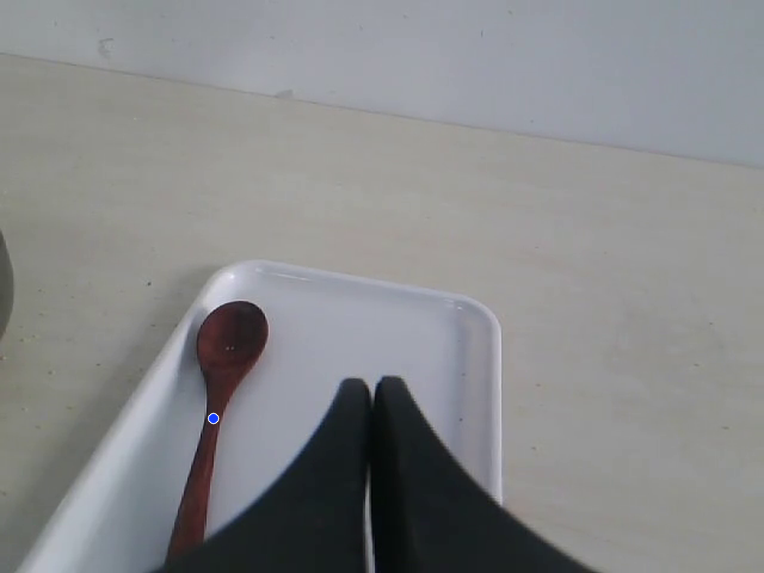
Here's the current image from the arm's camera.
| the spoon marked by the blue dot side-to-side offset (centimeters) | left: 8.9 |
